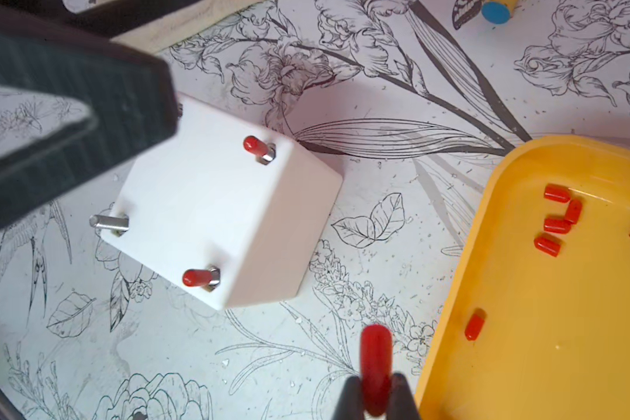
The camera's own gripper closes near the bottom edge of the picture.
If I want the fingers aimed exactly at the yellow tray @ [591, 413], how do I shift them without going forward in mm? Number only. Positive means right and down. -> (151, 173)
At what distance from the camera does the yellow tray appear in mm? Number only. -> 274
